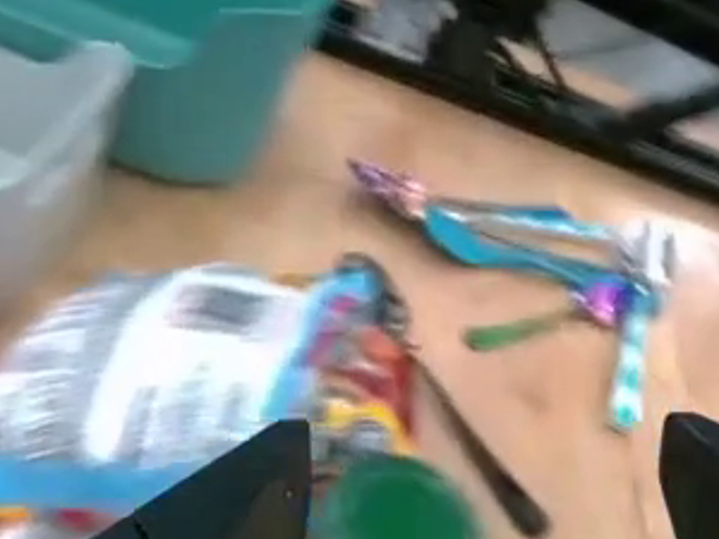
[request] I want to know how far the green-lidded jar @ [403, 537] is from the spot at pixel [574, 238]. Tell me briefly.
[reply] The distance is about 14.7 in.
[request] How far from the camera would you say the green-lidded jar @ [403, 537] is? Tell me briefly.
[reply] Roughly 7.5 in from the viewpoint.
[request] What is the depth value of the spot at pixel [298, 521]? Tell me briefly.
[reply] About 3.8 in.
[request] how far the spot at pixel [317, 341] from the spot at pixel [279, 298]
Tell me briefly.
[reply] Somewhere around 0.8 in.
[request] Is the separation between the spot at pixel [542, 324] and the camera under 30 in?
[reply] Yes.
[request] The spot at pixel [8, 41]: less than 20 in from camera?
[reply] Yes.
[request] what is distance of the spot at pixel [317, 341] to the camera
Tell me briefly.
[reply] 10.4 in or so.
